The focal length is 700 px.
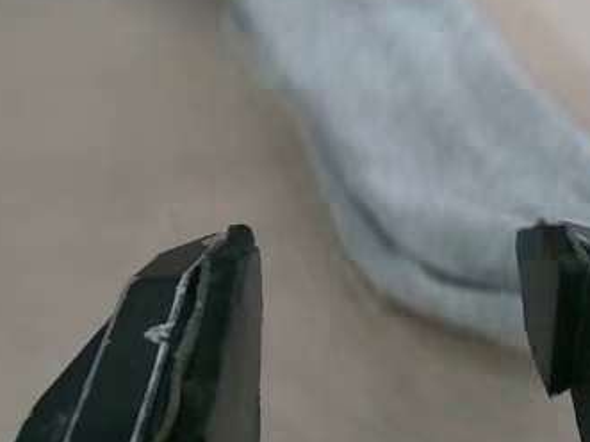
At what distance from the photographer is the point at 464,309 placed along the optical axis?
17.3 cm

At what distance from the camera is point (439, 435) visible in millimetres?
142

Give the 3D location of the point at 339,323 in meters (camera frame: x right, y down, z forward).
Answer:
(0.011, 0.024, 0.167)

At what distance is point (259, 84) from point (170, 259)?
141 mm

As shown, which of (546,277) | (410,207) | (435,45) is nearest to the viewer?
(546,277)

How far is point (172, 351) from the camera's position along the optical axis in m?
0.067

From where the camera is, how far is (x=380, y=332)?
0.166 m

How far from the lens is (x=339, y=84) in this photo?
220 millimetres

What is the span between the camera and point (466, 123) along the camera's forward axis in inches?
8.48

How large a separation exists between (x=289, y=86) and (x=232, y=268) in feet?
0.472

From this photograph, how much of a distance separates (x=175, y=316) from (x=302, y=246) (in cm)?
11.0

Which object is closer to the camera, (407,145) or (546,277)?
(546,277)

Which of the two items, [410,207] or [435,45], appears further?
[435,45]

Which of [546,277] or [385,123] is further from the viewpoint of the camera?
[385,123]

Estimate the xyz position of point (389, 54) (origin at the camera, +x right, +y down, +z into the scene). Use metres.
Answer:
(0.032, -0.056, 0.233)

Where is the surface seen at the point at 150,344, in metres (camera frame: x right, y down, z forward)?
(-0.014, 0.012, 0.068)

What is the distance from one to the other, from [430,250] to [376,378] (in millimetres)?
41

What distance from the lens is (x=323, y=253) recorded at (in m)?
0.179

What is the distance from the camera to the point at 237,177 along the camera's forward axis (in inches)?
7.51

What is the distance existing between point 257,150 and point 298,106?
0.90 inches

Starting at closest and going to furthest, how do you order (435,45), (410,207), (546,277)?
(546,277), (410,207), (435,45)

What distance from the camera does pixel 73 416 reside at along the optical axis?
0.205 ft
